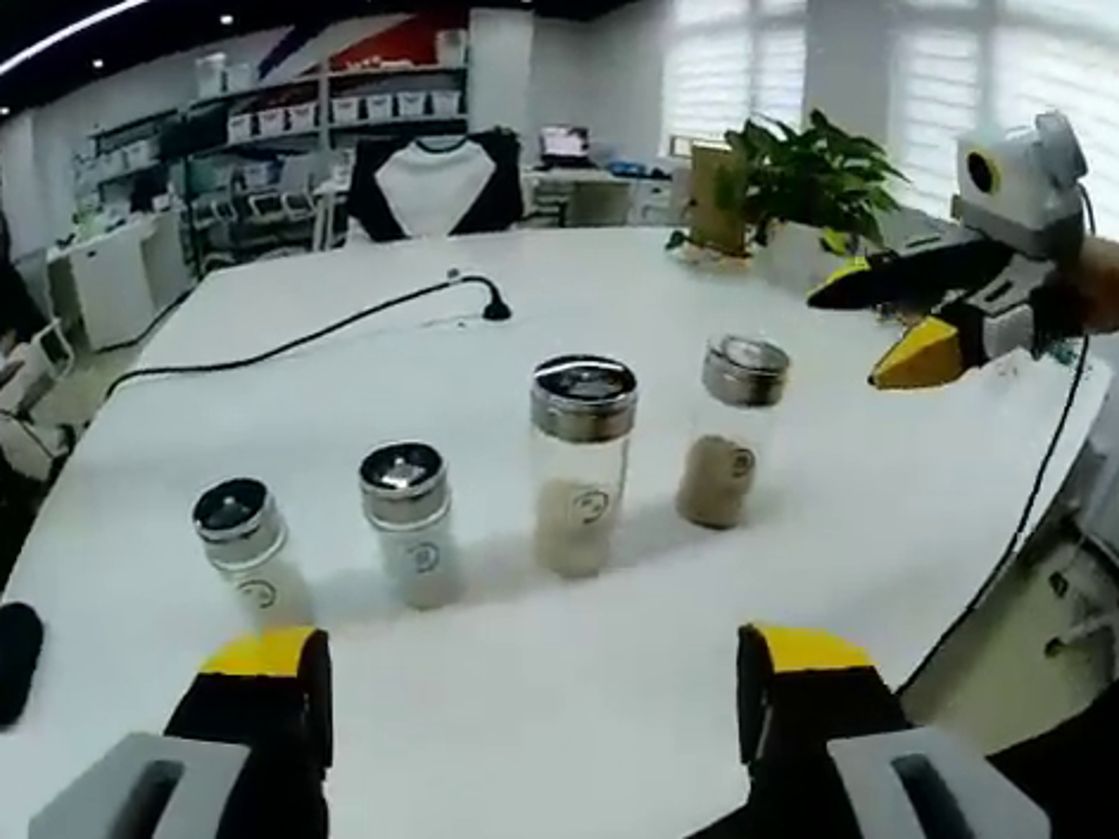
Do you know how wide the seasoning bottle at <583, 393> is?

About 1.9 in

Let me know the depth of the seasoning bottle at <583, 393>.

About 9.5 in

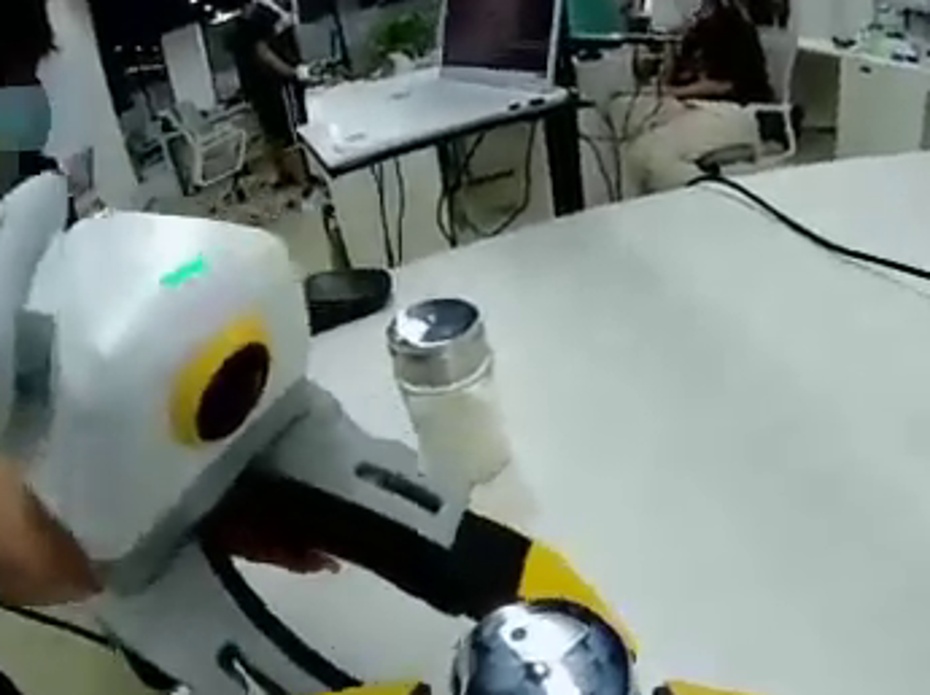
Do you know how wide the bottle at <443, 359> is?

About 1.6 in

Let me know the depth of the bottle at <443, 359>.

About 9.6 in

